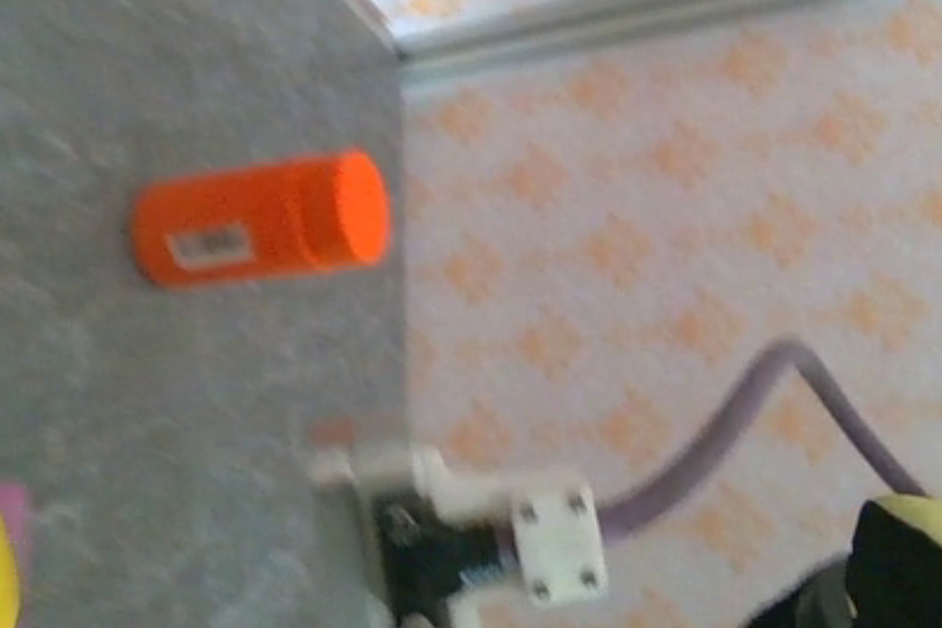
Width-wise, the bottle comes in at 2.0 in.
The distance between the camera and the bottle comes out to 15.7 in.
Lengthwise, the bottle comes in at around 4.7 in.
